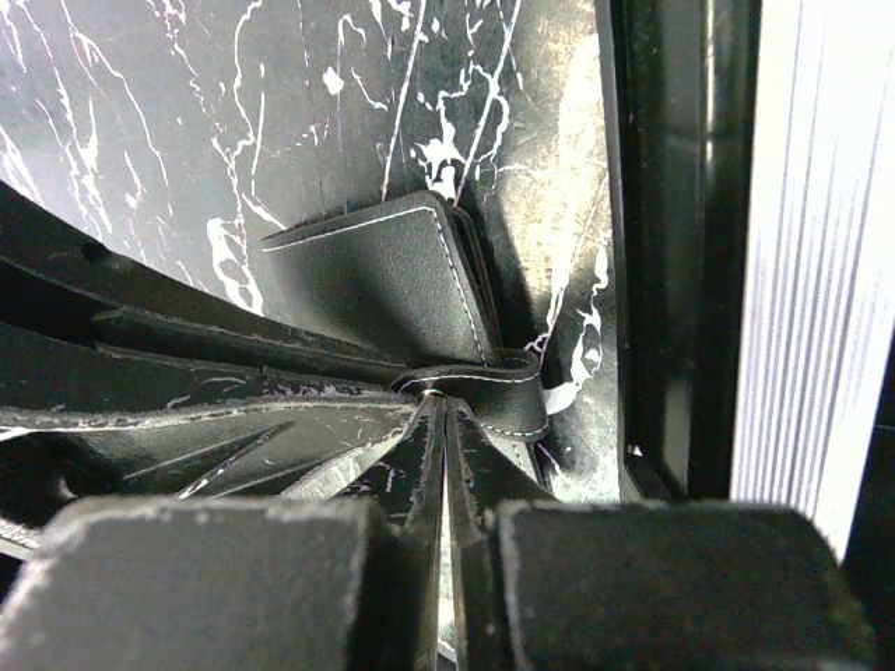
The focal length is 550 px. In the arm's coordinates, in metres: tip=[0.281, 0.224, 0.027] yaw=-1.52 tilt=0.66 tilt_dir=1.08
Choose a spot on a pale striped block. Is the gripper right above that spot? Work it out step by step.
Pale striped block: at (817, 278)
Where the gripper would land: (484, 377)
Gap right in the image ≈ 0.070 m
Gap up in the image ≈ 0.073 m
Image right, in the arm's axes = (cos(yaw), sin(yaw)) = (cos(-1.52), sin(-1.52)) = (0.051, -0.999)
Image up, in the arm's axes = (-sin(yaw), cos(yaw)) = (0.999, 0.051)
Move = gap right · image right + gap up · image up = 0.070 · (0.051, -0.999) + 0.073 · (0.999, 0.051) = (0.076, -0.066) m
Target = tip + move = (0.281, 0.224) + (0.076, -0.066) = (0.357, 0.158) m
Length of the move = √(0.076² + (-0.066)²) = 0.101 m
Lined up (within 0.02 m)? 0.101 ≥ 0.02, so no
